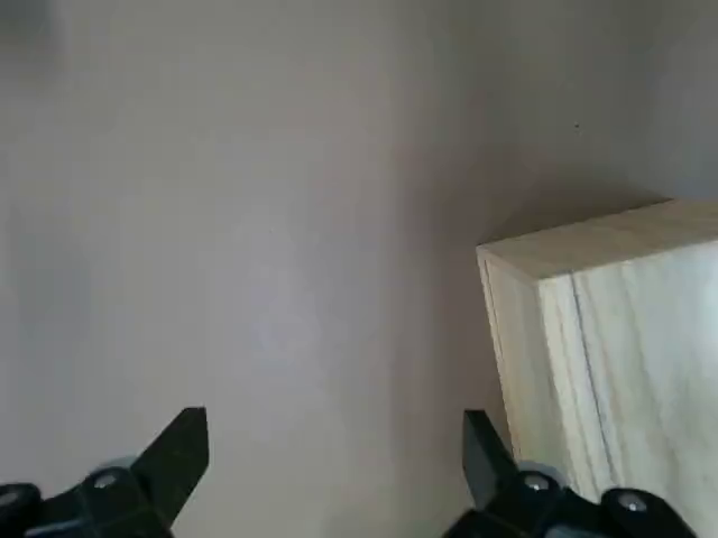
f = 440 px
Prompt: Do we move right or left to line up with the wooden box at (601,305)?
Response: Right.

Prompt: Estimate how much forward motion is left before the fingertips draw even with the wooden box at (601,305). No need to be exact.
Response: Around 20 centimeters.

